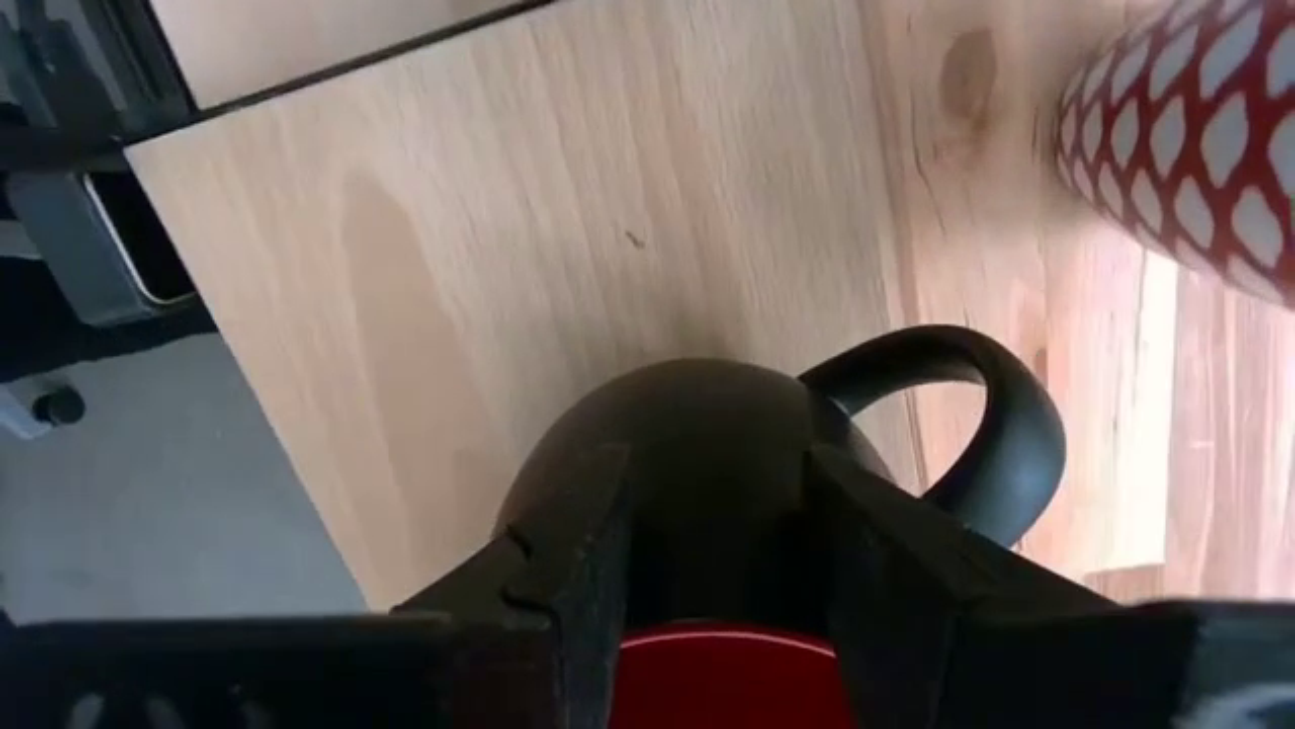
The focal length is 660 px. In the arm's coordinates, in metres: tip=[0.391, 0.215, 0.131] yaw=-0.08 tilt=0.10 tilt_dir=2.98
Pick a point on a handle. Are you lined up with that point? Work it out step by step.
Handle: pixel (1004, 499)
Going straight down, the gripper lands at: (727, 317)
Error right in the image ≈ 0.051 m
Error up in the image ≈ -0.008 m
Image right, in the arm's axes = (cos(yaw), sin(yaw)) = (cos(-0.08), sin(-0.08)) = (0.997, -0.080)
Image up, in the arm's axes = (-sin(yaw), cos(yaw)) = (0.080, 0.997)
Move = error right * image right + error up * image up = 0.051 * (0.997, -0.080) + (-0.008) * (0.080, 0.997) = (0.050, -0.012) m
Target = tip + move = (0.391, 0.215) + (0.050, -0.012) = (0.441, 0.203) m
Distance to move = sqrt(0.050^2 + (-0.012)^2) = 0.051 m
Lined up (within 0.02 m)? 0.051 >= 0.02, so no
